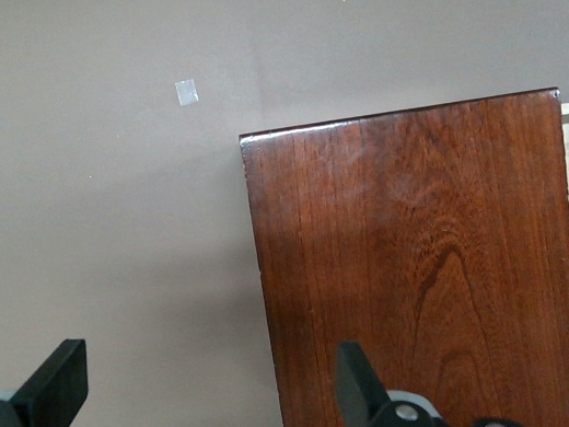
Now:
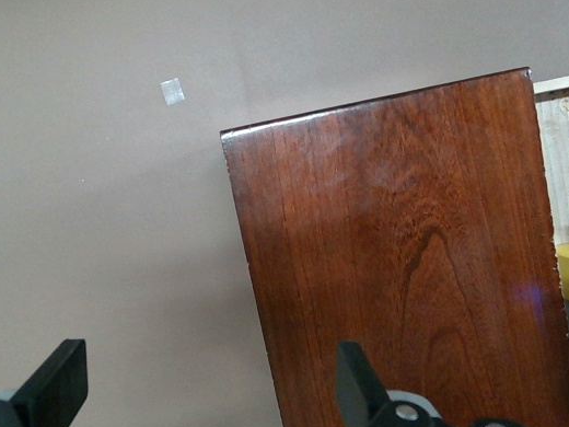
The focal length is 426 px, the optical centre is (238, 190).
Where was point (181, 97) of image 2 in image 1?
[194, 99]
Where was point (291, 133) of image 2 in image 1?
[312, 140]
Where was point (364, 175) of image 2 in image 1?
[384, 188]
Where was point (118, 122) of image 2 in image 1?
[130, 119]
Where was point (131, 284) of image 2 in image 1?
[133, 285]
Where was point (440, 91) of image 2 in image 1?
[466, 107]
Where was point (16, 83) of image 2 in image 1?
[29, 75]
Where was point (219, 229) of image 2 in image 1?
[226, 234]
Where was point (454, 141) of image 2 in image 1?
[477, 159]
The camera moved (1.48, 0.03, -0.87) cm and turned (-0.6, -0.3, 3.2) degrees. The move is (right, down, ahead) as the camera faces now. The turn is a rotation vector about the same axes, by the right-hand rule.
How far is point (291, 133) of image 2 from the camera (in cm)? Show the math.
In image 1: (312, 140)
Lens distortion: small
With the camera's turn undone = (312, 140) rotated by (0.6, 0.3, -3.2) degrees = (311, 131)
Shift in x = 311 - 291 = 20 px
Pixels from centre = 311 - 238 = 73 px
Depth = (focal length × move right - pixels from centre × move ahead) / shift = (426 × 1.48 - 73 × (-0.87)) / 20 = (630.48 - (-63.51)) / 20 = 693.99 / 20 = 34.7 cm
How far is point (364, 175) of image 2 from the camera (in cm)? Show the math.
In image 1: (384, 188)
Lens distortion: small
With the camera's turn undone = (384, 188) rotated by (0.6, 0.3, -3.2) degrees = (386, 175)
Shift in x = 386 - 364 = 22 px
Pixels from centre = 386 - 238 = 148 px
Depth = (focal length × move right - pixels from centre × move ahead) / shift = (426 × 1.48 - 148 × (-0.87)) / 22 = (630.48 - (-128.76)) / 22 = 759.24 / 22 = 34.5 cm
